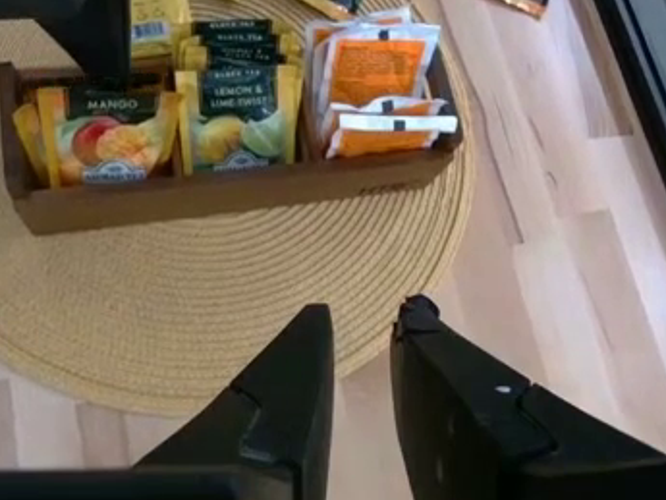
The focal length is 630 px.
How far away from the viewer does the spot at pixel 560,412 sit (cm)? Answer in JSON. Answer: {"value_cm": 6.9}
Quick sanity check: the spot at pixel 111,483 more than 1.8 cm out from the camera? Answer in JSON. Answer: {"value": true}
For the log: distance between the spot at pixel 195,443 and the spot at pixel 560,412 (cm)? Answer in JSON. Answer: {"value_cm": 3.9}
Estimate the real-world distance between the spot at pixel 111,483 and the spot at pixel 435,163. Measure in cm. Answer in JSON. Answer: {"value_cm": 34.7}
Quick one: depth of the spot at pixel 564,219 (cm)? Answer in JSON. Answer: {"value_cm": 43.6}
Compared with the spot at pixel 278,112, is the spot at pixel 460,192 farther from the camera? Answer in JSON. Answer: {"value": true}
